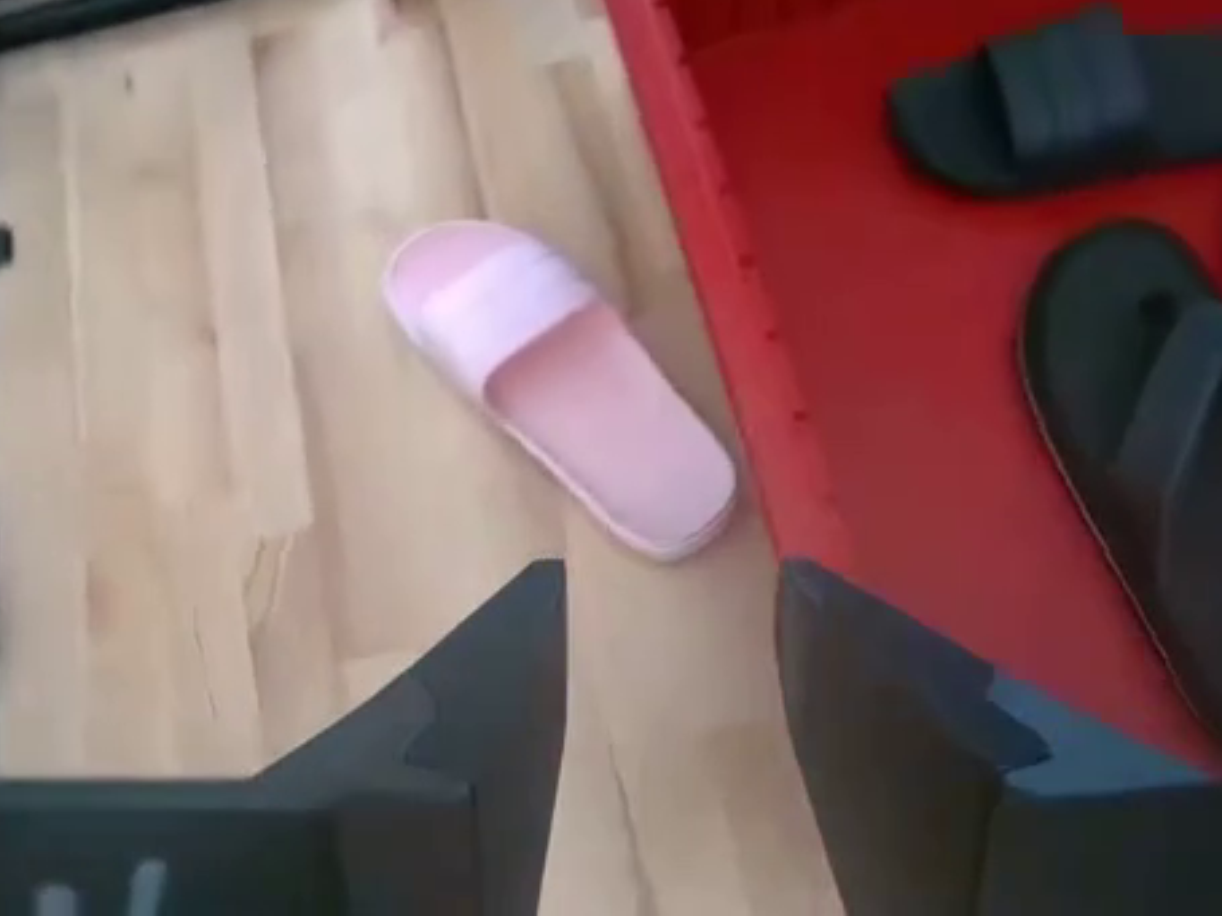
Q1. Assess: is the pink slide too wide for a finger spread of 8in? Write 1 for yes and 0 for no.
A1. 0

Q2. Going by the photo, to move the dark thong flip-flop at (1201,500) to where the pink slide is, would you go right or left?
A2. left

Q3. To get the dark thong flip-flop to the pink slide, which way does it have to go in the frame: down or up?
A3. up

